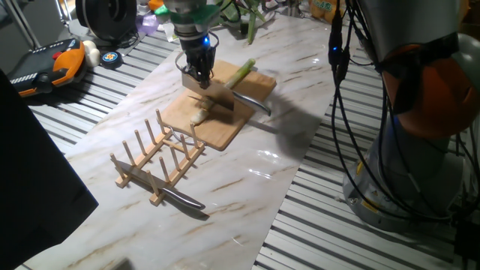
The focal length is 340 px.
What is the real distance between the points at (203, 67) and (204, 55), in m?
0.031
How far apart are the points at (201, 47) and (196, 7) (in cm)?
10.6
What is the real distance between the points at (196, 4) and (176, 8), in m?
0.046
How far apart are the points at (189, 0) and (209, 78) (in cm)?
25.8
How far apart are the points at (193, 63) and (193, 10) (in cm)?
14.6
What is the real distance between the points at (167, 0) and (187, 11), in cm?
4.9
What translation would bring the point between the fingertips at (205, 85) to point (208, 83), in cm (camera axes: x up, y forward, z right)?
0.6, -0.3, 0.9
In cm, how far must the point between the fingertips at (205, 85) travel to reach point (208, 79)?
2.3
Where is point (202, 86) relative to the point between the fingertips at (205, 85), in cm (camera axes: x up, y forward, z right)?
-0.5, -2.2, -0.6
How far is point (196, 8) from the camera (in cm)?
78.0
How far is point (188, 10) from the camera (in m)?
0.777
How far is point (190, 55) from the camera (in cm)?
87.3
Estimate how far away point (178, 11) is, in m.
0.776
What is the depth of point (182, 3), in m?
0.755
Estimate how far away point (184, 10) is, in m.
0.774
